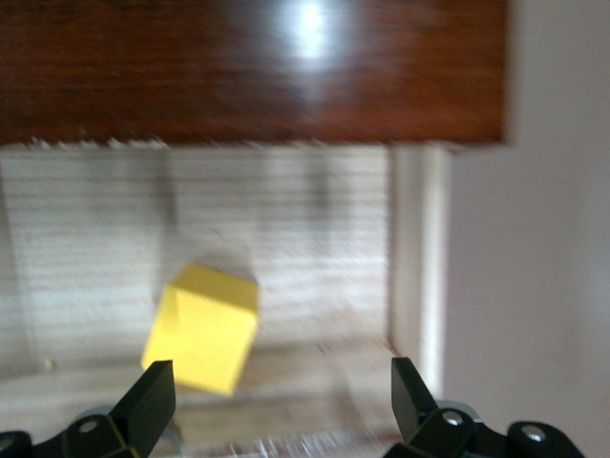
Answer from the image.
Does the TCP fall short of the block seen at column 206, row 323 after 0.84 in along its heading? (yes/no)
yes
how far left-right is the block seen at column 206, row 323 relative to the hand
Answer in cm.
Close to 4.2 cm to the left.
